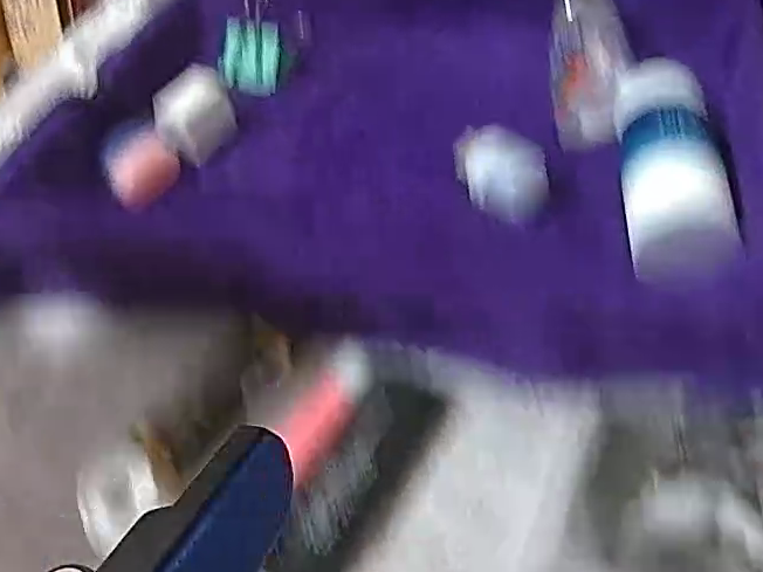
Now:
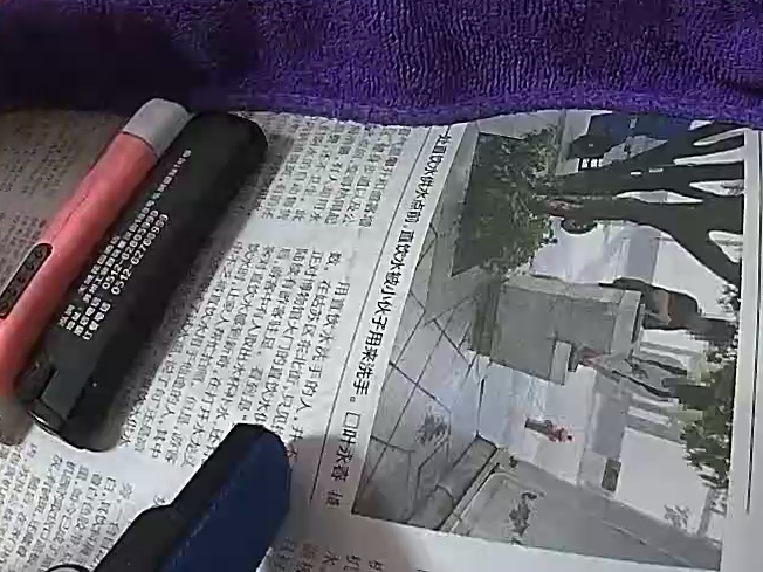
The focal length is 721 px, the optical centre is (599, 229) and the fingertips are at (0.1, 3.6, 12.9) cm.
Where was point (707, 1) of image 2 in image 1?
out of view
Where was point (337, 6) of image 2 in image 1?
[494, 295]
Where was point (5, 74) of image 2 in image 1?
[179, 275]
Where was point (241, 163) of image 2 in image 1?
[423, 417]
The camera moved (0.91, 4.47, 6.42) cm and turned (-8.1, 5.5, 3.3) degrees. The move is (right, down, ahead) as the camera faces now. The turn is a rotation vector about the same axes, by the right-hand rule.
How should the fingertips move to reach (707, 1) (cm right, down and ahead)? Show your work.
Match in image 1: out of view, so can't triangulate
Depth by eye ~ 13.5 cm
Right of the camera ~ 2.1 cm
Down from the camera ~ -4.5 cm
From the fingertips = (right, down, depth) - fingertips = (2.1, -4.5, 13.5) - (0.1, 3.6, 12.9) = (2.0, -8.1, 0.6) cm
If I closed now, would that point be between the fingertips? no
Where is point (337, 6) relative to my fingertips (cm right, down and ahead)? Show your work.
Match in image 1: (494, 295)
Lens distortion: too large to triangulate
Depth by eye ~ 13.6 cm
Right of the camera ~ -5.4 cm
Down from the camera ~ -4.6 cm
From the fingertips = (right, down, depth) - fingertips = (-5.4, -4.6, 13.6) - (0.1, 3.6, 12.9) = (-5.5, -8.2, 0.7) cm
If I closed now, would that point be between the fingertips? no
